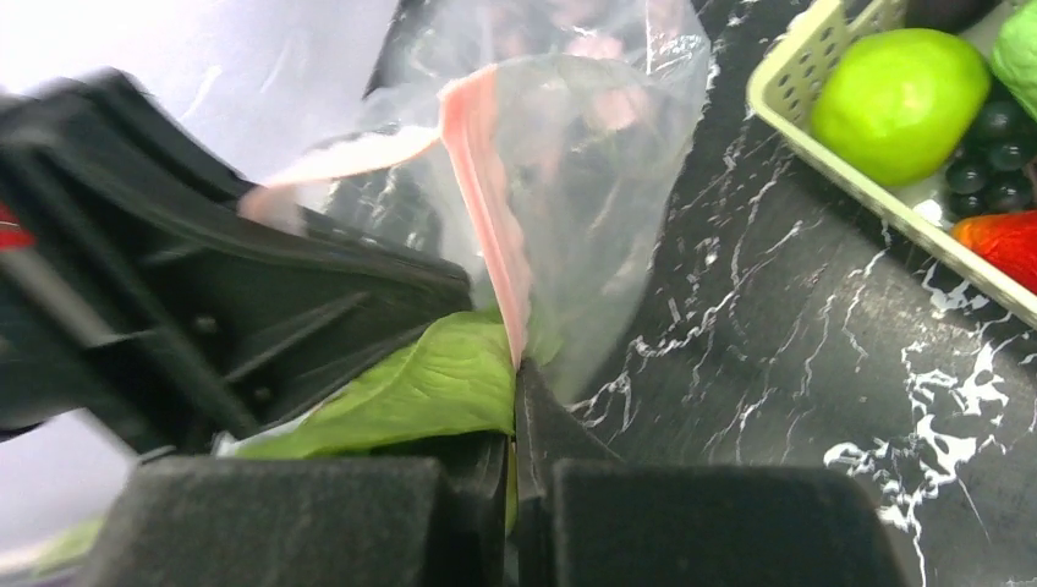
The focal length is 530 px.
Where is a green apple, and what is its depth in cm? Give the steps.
Pixel: (905, 91)
Edge pixels: (841, 58), (960, 138)
Apparent size = √((960 - 841)² + (138 - 58)²) = 143 px
Real size ≈ 6.8 cm
Depth = focal length · real size / apparent size = 530 · 6.8 / 143 = 25.2 cm
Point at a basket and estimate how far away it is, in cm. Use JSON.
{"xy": [786, 80], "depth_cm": 28.7}
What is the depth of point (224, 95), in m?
0.54
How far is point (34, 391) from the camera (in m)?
0.13
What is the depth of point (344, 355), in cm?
17.2
